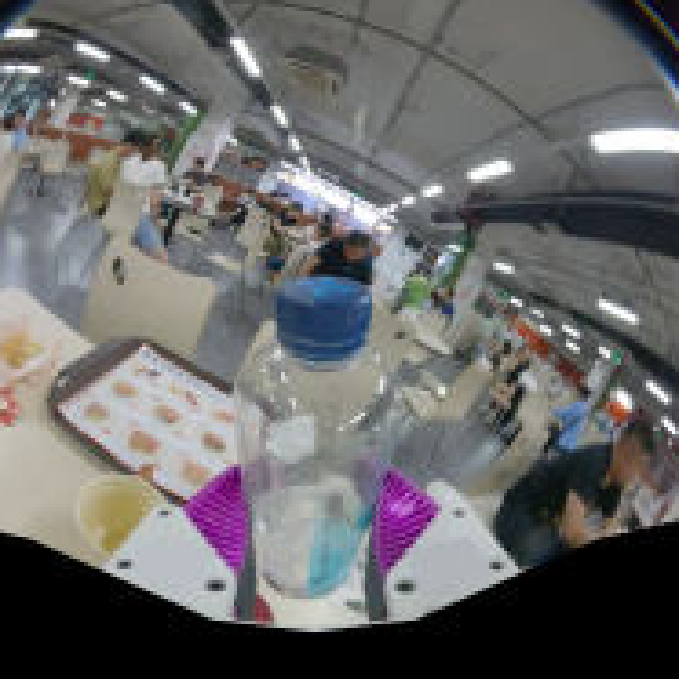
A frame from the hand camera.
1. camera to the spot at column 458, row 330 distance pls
6.54 m
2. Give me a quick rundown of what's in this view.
A gripper with ribbed purple fingers has a clear plastic bottle with a blue cap between them, above a pale table. A dark-rimmed tray with a food-picture liner and a cup of yellowish liquid sit on the left. Behind is a busy canteen-style dining area with chairs, seated people and long ceiling lights.
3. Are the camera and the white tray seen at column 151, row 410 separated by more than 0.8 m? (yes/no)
No
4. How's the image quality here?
It's brightly lit by ceiling lights but low-res and soft, with strong fisheye distortion and a blurry background.
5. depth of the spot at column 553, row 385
5.12 m
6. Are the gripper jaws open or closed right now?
Partly open, around a bottle
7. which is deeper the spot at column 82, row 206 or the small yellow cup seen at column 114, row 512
The spot at column 82, row 206
